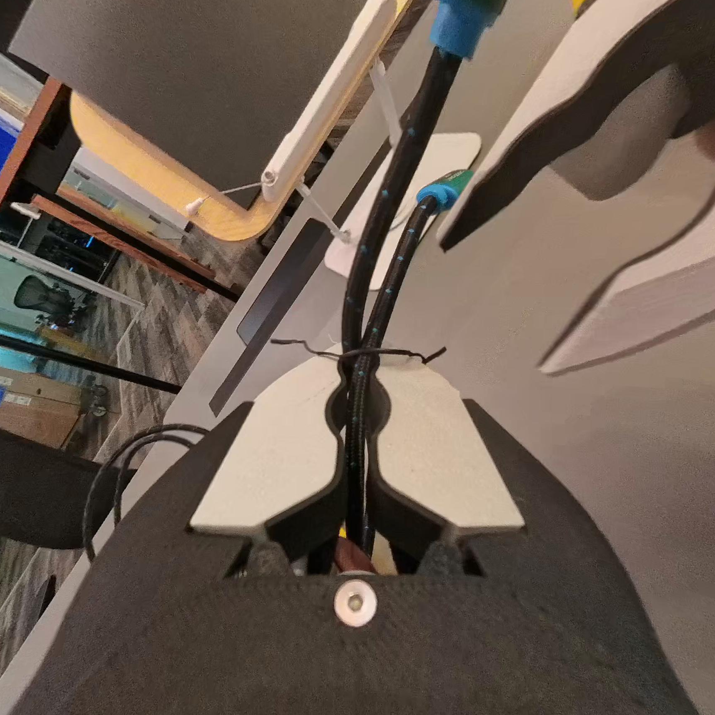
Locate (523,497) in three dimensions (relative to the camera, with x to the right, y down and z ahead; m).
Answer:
(0.034, 0.029, 0.067)

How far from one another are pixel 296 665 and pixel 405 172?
0.096 meters

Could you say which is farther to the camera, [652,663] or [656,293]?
[656,293]

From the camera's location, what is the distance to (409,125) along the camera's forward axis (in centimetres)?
7.9

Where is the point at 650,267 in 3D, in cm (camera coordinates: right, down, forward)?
(5.9, -1.8, 6.9)

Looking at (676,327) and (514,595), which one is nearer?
(514,595)

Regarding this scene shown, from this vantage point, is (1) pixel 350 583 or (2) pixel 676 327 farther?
(2) pixel 676 327

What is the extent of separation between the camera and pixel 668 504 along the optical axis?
0.203 meters

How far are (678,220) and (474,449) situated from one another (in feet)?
1.003

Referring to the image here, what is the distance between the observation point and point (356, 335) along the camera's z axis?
0.344 ft

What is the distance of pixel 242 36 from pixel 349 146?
1.039ft

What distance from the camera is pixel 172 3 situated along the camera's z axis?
336 mm

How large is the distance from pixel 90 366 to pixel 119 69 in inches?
63.50

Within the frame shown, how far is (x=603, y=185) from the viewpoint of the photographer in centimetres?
12.5

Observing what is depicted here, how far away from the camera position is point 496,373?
302mm

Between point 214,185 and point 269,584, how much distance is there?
1.243 feet

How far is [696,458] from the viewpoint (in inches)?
8.00

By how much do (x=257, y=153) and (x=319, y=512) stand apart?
1.197ft

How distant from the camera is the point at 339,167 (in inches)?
24.37

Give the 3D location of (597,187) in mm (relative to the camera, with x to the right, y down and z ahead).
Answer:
(88, -62, 125)

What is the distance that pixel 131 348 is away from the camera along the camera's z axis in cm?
353.9
